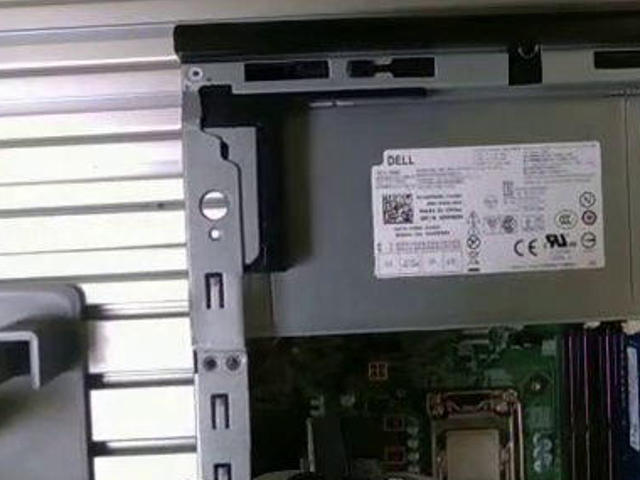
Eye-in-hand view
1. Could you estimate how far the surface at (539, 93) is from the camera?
In this image, the depth of the surface at (539, 93) is roughly 22.4 centimetres.
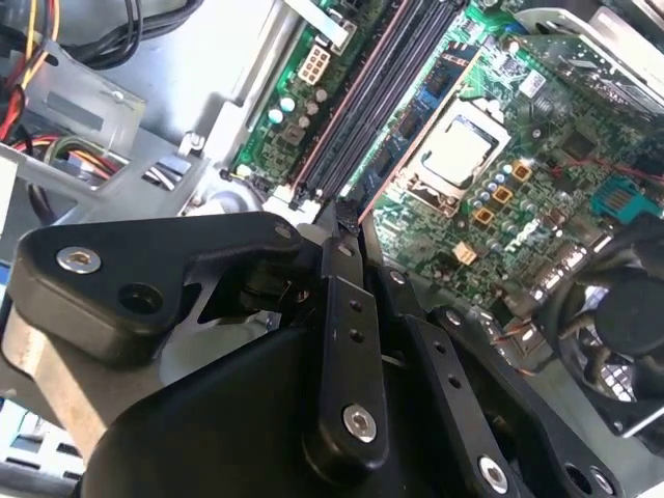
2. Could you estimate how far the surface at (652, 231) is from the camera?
In this image, the depth of the surface at (652, 231) is roughly 22.7 centimetres.
